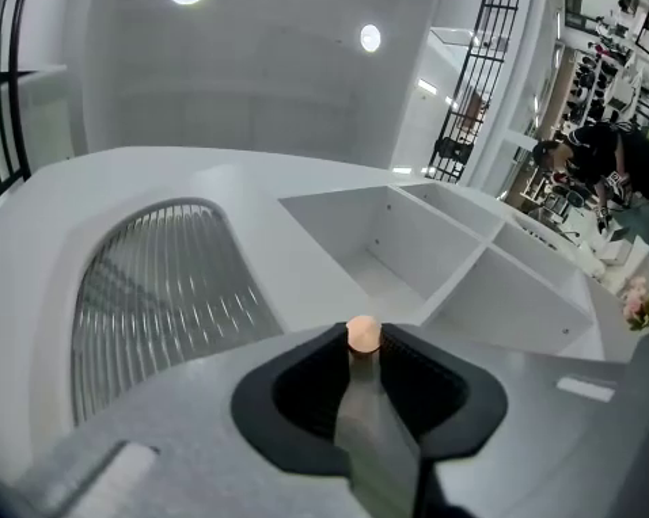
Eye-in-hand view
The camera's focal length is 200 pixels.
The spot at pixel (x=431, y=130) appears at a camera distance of 524 cm.
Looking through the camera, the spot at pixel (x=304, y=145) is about 463 cm away.
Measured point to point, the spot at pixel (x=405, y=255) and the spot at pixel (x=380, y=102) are 571 cm apart.
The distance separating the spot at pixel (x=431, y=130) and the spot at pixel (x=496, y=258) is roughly 709 cm.
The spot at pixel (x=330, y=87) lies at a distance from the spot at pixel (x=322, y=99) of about 36 cm.
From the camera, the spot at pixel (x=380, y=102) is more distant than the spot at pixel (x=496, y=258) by 396 cm.
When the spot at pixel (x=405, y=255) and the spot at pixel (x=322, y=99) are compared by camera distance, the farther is the spot at pixel (x=322, y=99).
